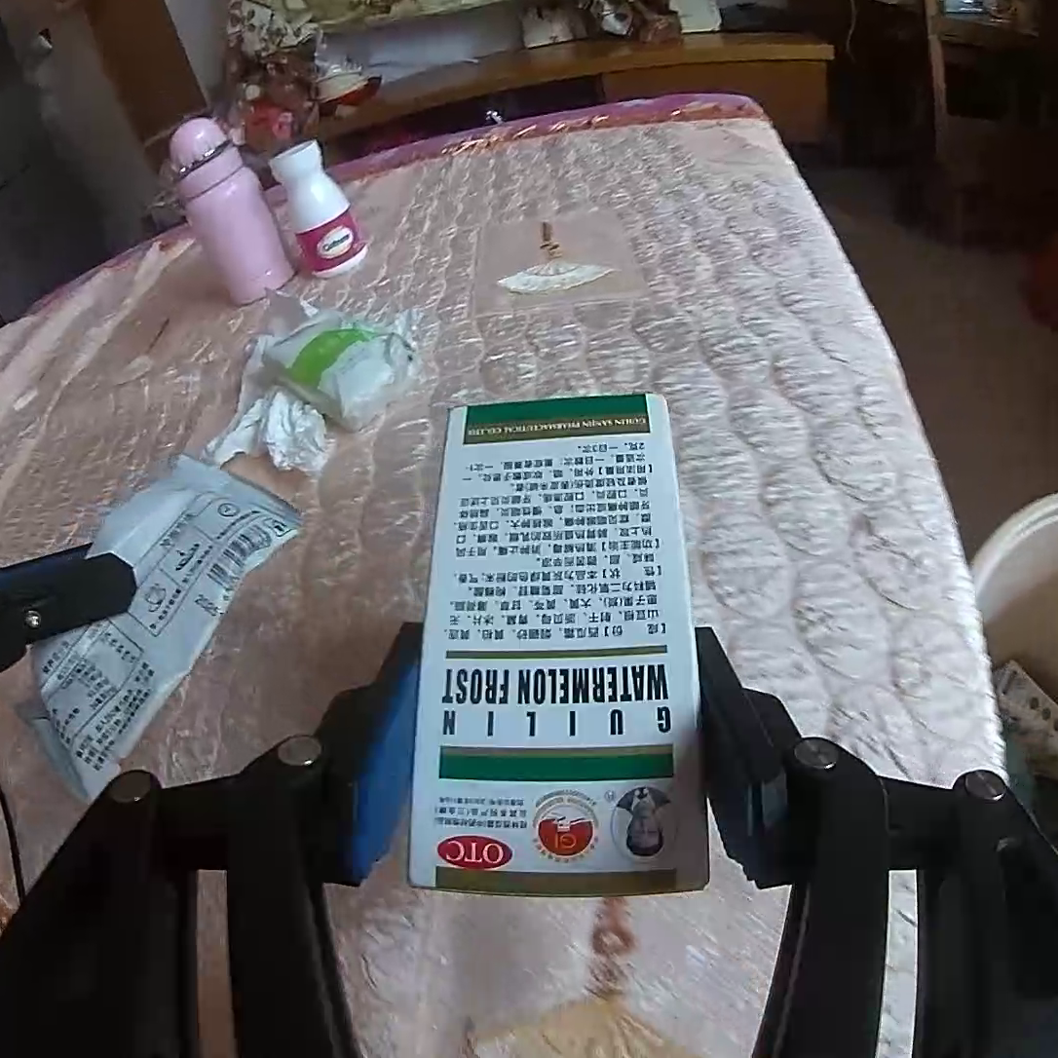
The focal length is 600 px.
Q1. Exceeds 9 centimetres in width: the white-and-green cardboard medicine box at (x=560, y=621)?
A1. no

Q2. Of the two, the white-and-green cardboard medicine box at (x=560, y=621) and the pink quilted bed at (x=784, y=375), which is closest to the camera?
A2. white-and-green cardboard medicine box

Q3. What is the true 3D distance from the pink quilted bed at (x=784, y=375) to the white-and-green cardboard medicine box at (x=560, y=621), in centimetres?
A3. 19.6

